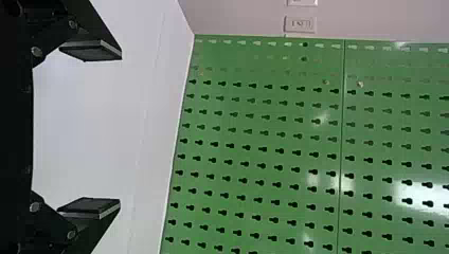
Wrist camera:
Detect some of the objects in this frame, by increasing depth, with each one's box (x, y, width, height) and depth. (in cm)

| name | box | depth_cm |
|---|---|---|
| green metal pegboard | [339, 41, 110, 213] | 63.9 |
| green metal pegboard | [161, 36, 183, 218] | 69.4 |
| white wall outlet | [285, 17, 32, 17] | 91.5 |

